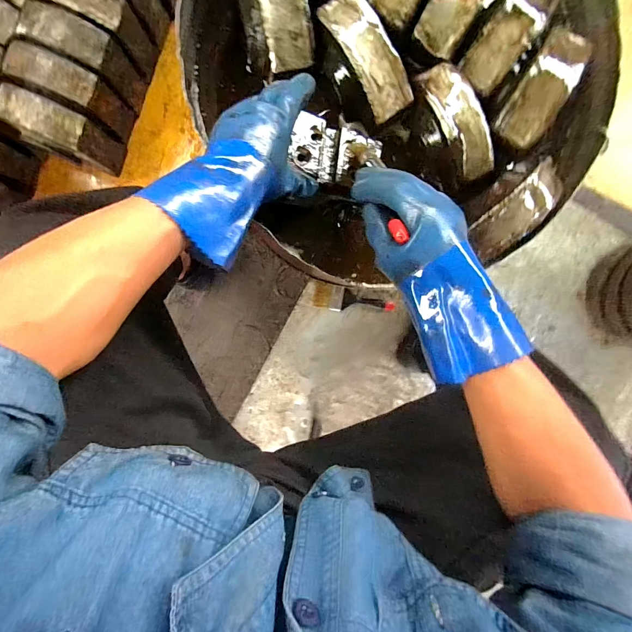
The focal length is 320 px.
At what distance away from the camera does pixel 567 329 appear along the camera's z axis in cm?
94.3

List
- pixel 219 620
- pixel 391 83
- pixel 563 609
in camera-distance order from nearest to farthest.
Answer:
1. pixel 219 620
2. pixel 563 609
3. pixel 391 83

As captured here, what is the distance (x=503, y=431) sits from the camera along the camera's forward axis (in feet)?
0.94

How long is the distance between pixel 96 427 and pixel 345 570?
0.26m

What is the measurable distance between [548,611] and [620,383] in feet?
3.42

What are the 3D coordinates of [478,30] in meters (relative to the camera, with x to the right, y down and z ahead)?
(0.216, -0.379, 0.429)

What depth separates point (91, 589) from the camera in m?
0.16

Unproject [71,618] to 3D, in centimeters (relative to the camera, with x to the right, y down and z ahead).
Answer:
(-10.9, 13.5, 14.4)

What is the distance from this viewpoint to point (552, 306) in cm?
91.3

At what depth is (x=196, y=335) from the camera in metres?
0.82

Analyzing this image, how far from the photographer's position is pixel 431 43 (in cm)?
43.8

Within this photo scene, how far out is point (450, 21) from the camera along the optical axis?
16.74 inches

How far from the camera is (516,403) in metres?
0.28

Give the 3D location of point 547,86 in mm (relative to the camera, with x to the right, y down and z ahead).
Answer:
(311, -308, 434)

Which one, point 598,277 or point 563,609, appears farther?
point 598,277

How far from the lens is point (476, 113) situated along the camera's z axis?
0.43m

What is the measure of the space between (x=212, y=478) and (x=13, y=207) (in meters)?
0.86

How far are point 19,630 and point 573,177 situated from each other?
2.298 ft

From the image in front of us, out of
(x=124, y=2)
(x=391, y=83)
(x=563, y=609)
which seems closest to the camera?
(x=563, y=609)

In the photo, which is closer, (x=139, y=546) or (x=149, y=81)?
(x=139, y=546)

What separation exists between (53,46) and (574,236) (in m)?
1.23

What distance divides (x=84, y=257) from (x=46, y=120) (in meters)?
0.57

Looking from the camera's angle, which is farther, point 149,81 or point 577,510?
point 149,81
